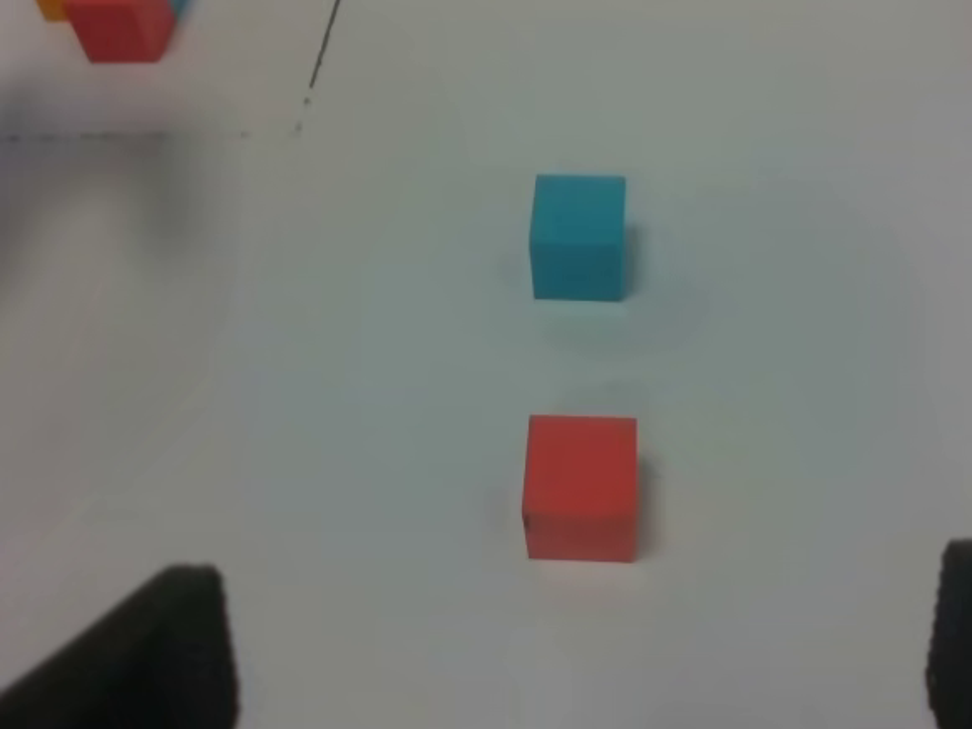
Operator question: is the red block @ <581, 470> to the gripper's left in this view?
No.
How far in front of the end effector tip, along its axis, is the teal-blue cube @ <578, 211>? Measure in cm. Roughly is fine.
About 33 centimeters.
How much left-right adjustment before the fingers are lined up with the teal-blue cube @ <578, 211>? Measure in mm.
17 millimeters to the right.
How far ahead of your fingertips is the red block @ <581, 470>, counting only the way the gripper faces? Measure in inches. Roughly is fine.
About 9 inches.
